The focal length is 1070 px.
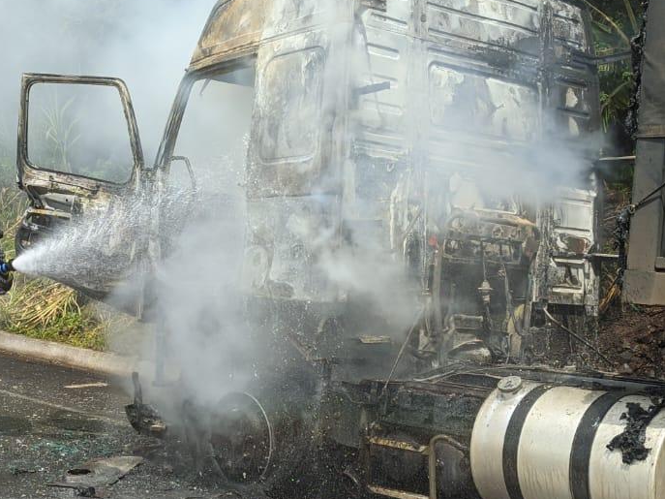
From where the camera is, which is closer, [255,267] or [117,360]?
[255,267]

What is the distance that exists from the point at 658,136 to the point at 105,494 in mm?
3245

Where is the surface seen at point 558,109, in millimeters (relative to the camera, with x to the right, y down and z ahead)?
(1198, -748, 5995)

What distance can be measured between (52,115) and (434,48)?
9927 mm

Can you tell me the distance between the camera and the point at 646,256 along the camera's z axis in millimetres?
3929

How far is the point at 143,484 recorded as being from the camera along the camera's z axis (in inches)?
224

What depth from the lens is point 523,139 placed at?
5765 millimetres

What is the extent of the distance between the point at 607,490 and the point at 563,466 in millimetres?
185

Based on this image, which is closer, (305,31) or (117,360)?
(305,31)

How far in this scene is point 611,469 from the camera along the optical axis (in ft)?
13.0

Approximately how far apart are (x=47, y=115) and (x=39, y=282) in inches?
128

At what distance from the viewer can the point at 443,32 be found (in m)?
5.40

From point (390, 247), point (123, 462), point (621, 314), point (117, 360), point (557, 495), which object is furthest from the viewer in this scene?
point (117, 360)

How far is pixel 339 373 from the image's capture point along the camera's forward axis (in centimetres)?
519

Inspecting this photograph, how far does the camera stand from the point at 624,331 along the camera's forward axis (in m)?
8.19

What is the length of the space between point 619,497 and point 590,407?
37 centimetres

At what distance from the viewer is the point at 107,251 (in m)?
6.32

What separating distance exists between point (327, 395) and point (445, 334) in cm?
63

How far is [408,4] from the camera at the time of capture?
525cm

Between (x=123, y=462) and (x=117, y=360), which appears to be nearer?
(x=123, y=462)

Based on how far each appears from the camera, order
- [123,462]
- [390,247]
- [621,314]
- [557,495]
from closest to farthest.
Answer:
[557,495], [390,247], [123,462], [621,314]

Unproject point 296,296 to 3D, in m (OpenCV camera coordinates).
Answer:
(-0.18, 0.23, 5.14)

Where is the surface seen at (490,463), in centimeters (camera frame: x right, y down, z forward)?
(62, 85, 435)
